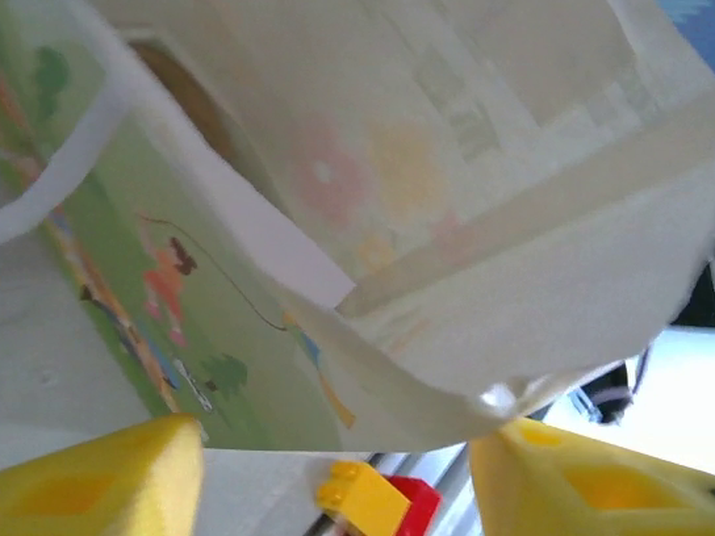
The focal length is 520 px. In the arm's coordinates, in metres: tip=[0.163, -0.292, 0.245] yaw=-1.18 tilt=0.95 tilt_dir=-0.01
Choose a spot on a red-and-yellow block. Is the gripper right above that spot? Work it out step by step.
Red-and-yellow block: pixel (371, 514)
Going straight down, the gripper lands at: (136, 455)
Offset right in the picture ≈ 0.129 m
Offset up in the picture ≈ -0.034 m
Picture right, in the arm's axes = (cos(yaw), sin(yaw)) = (cos(-1.18), sin(-1.18)) = (0.381, -0.925)
Picture up, in the arm's axes = (-sin(yaw), cos(yaw)) = (0.925, 0.381)
Move = offset right × picture right + offset up × picture up = 0.129 × (0.381, -0.925) + (-0.034) × (0.925, 0.381) = (0.018, -0.132) m
Target = tip + move = (0.163, -0.292) + (0.018, -0.132) = (0.181, -0.424) m
Length of the move = √(0.018² + (-0.132)²) = 0.133 m
Lined up (within 0.02 m)? 0.133 ≥ 0.02, so no
